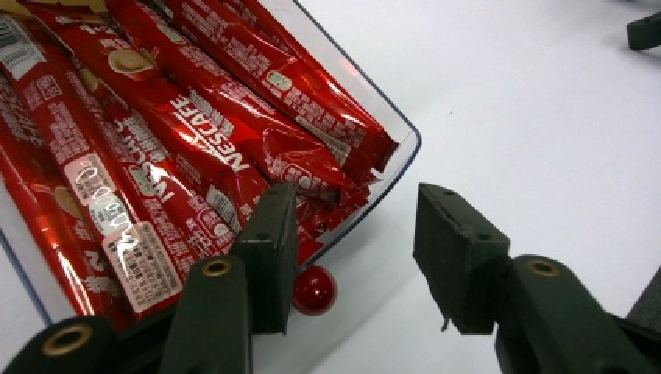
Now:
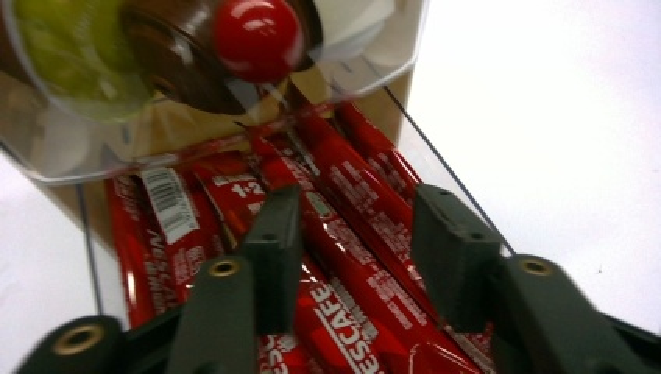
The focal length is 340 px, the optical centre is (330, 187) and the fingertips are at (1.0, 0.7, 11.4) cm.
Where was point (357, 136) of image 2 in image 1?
out of view
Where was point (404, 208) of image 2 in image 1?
[256, 37]
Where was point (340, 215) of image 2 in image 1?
[194, 43]
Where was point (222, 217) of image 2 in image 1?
[71, 51]
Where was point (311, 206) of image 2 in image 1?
[163, 34]
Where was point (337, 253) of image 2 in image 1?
[192, 70]
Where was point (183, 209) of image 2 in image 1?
[25, 46]
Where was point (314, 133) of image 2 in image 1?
out of view
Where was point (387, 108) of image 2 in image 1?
out of view
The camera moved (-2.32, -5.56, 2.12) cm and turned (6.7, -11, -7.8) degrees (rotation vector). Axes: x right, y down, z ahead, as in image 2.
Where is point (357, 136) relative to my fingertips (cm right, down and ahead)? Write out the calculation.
In image 1: out of view, so can't triangulate
Depth by eye ≈ 14.8 cm
Right of the camera = (x − centre x) × depth / focal length = (357 − 330) × 14.8 / 340 = 1.2 cm
Down from the camera = (y − centre y) × depth / focal length = (136 − 187) × 14.8 / 340 = -2.2 cm
Offset = (right, down, depth) − fingertips = (1.2, -2.2, 14.8) − (1.0, 0.7, 11.4) = (0.2, -2.9, 3.4) cm
Would the fingertips close on that exact spot? no
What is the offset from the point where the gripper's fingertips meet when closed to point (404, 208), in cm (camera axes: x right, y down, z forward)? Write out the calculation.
In image 1: (256, 37)
Lens distortion: small
Corrected for the turn = (256, 37) rotated by (-6.7, 11, 7.8) degrees = (341, 81)
Shift in y = 81 − 208 = -127 px
Pixels from centre = 81 − 187 = -106 px
Depth = (focal length × move down − pixels from centre × move ahead) / shift = (340 × (-5.56) − (-106) × 2.12) / (-127) = (-1890.4 − (-224.72)) / (-127) = -1665.68 / (-127) = 13.1 cm
Right of the camera = (x − centre x) × depth / focal length = (404 − 330) × 13.1 / 340 = 2.9 cm
Down from the camera = (y − centre y) × depth / focal length = (208 − 187) × 13.1 / 340 = 0.8 cm
Offset = (right, down, depth) − fingertips = (2.9, 0.8, 13.1) − (1.0, 0.7, 11.4) = (1.9, 0.1, 1.7) cm
Would the fingertips close on that exact spot? no
